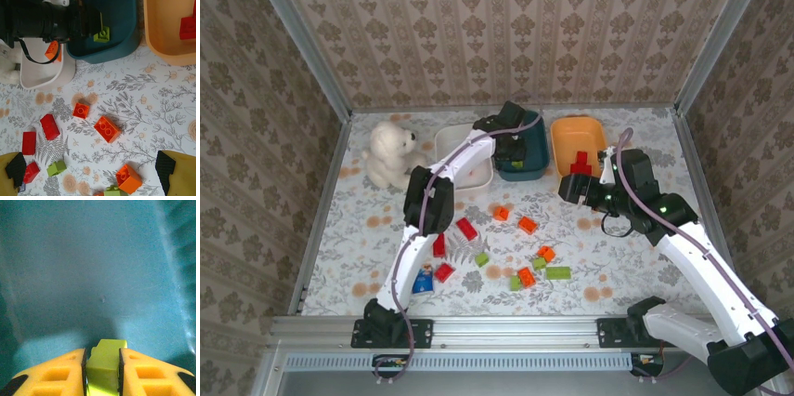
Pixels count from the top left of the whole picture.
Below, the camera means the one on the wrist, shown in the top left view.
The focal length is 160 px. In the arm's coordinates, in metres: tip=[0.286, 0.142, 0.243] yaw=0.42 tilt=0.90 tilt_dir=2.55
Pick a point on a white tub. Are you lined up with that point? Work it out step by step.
White tub: at (43, 73)
Going straight down, the gripper lands at: (163, 148)
Offset right in the image ≈ -0.309 m
Offset up in the image ≈ 0.222 m
Image right, in the arm's axes = (cos(yaw), sin(yaw)) = (cos(0.42), sin(0.42)) = (0.913, 0.408)
Image up, in the arm's axes = (-sin(yaw), cos(yaw)) = (-0.408, 0.913)
Move = offset right · image right + offset up · image up = -0.309 · (0.913, 0.408) + 0.222 · (-0.408, 0.913) = (-0.373, 0.077) m
New position = tip + move = (0.286, 0.142) + (-0.373, 0.077) = (-0.087, 0.219) m
Length of the move = √((-0.373)² + 0.077²) = 0.381 m
Lined up (within 0.02 m)? 0.381 ≥ 0.02, so no
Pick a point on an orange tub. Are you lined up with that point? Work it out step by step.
Orange tub: at (165, 41)
Going straight down, the gripper lands at: (163, 148)
Offset right in the image ≈ 0.034 m
Offset up in the image ≈ 0.197 m
Image right, in the arm's axes = (cos(yaw), sin(yaw)) = (cos(0.42), sin(0.42)) = (0.913, 0.408)
Image up, in the arm's axes = (-sin(yaw), cos(yaw)) = (-0.408, 0.913)
Move = offset right · image right + offset up · image up = 0.034 · (0.913, 0.408) + 0.197 · (-0.408, 0.913) = (-0.049, 0.194) m
New position = tip + move = (0.286, 0.142) + (-0.049, 0.194) = (0.237, 0.336) m
Length of the move = √((-0.049)² + 0.194²) = 0.200 m
Lined up (within 0.02 m)? 0.200 ≥ 0.02, so no
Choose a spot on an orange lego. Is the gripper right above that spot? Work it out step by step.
Orange lego: at (53, 49)
Going straight down, the gripper lands at: (163, 148)
Offset right in the image ≈ -0.238 m
Offset up in the image ≈ 0.263 m
Image right, in the arm's axes = (cos(yaw), sin(yaw)) = (cos(0.42), sin(0.42)) = (0.913, 0.408)
Image up, in the arm's axes = (-sin(yaw), cos(yaw)) = (-0.408, 0.913)
Move = offset right · image right + offset up · image up = -0.238 · (0.913, 0.408) + 0.263 · (-0.408, 0.913) = (-0.325, 0.143) m
New position = tip + move = (0.286, 0.142) + (-0.325, 0.143) = (-0.039, 0.285) m
Length of the move = √((-0.325)² + 0.143²) = 0.355 m
Lined up (within 0.02 m)? 0.355 ≥ 0.02, so no
